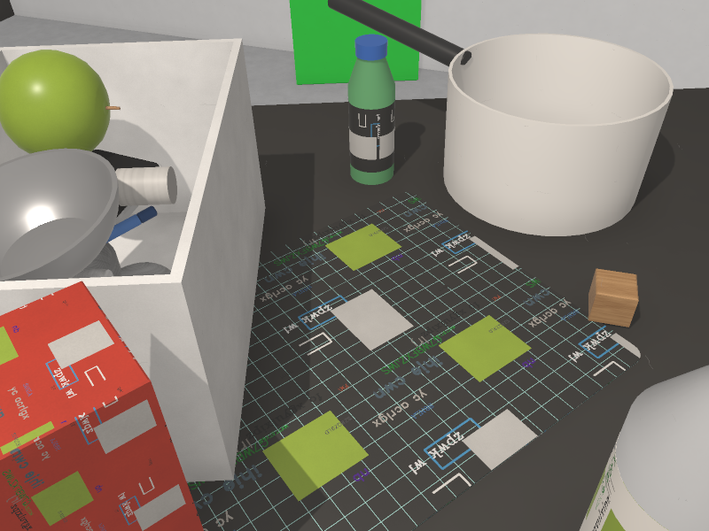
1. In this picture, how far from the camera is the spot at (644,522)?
26.9 cm
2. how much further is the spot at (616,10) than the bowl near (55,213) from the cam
215.4 cm
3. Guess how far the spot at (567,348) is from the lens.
49.1 cm
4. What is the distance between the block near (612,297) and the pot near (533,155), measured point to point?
13.8 cm
